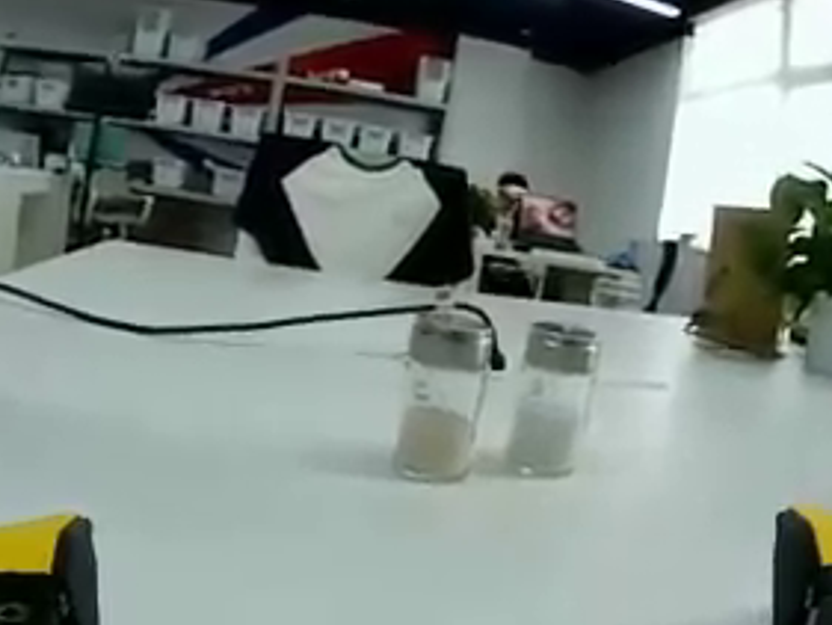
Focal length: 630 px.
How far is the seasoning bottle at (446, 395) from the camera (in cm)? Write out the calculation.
Actual span ≈ 4.2 cm
Edges: (405, 390), (482, 400)
Span in pixels = √((482 - 405)² + (400 - 390)²) = 78 px
Distance from the camera = focal length · actual span / span in pixels = 630 · 4.2 / 78 = 33.9 cm
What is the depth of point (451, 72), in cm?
521.4
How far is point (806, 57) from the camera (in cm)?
303.5
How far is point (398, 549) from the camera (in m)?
0.250
